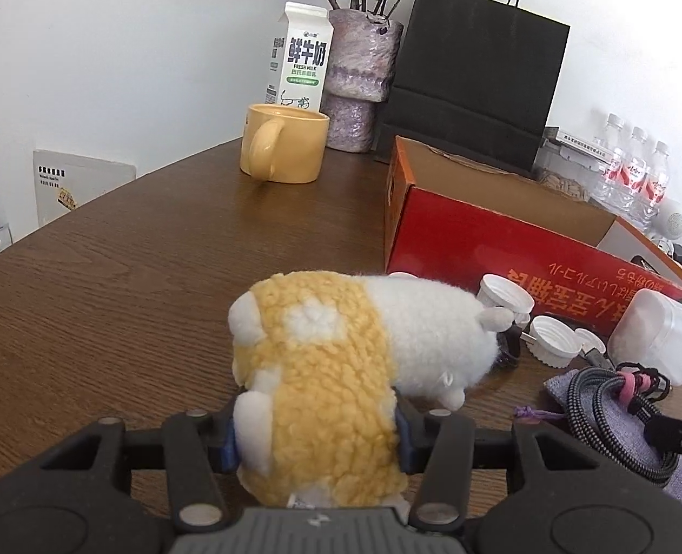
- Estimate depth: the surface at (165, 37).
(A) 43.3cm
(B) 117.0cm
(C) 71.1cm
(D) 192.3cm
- C
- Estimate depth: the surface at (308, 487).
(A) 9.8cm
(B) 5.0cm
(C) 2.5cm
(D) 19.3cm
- A
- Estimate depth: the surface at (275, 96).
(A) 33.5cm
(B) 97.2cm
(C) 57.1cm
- C
